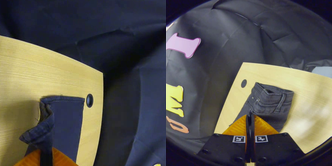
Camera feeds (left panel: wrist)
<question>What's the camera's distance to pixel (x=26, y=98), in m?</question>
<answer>0.227m</answer>
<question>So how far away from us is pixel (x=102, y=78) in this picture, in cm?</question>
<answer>59.5cm</answer>
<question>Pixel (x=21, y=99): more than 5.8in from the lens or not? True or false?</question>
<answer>true</answer>
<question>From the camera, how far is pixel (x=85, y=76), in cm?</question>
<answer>44.8cm</answer>
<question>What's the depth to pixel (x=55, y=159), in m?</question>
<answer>0.097m</answer>
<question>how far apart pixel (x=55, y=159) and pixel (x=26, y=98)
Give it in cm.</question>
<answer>16.9cm</answer>
